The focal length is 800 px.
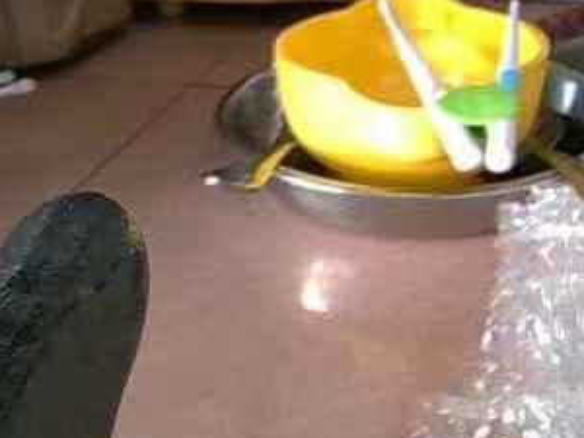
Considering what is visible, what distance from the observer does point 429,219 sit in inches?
10.64

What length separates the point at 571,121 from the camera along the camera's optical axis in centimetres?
32.9

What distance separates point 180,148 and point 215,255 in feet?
0.311

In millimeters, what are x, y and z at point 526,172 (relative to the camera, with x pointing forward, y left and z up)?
(282, -85, 17)

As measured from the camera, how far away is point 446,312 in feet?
0.798

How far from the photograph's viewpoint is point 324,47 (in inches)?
13.22

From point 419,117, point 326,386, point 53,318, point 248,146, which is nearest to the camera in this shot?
point 53,318

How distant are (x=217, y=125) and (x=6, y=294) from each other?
243 mm

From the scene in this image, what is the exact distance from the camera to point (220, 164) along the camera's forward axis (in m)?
0.348

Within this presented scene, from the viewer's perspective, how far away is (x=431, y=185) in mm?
270

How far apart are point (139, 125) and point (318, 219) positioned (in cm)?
13.5

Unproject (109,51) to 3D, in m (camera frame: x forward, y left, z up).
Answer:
(0.491, 0.111, 0.103)

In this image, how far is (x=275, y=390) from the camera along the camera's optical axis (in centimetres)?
22.2

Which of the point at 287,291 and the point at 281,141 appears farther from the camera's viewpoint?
the point at 281,141

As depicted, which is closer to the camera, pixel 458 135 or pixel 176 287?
pixel 458 135

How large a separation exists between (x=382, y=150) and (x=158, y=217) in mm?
97

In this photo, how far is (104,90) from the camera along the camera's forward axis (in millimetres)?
435

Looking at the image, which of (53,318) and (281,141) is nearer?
(53,318)

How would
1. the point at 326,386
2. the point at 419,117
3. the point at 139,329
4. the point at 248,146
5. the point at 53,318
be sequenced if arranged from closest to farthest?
the point at 53,318 → the point at 139,329 → the point at 326,386 → the point at 419,117 → the point at 248,146

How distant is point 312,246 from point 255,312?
0.136 feet

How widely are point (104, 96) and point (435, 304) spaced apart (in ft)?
0.821

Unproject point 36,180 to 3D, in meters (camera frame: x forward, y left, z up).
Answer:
(0.347, 0.109, 0.017)

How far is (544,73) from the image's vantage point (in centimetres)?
30.6
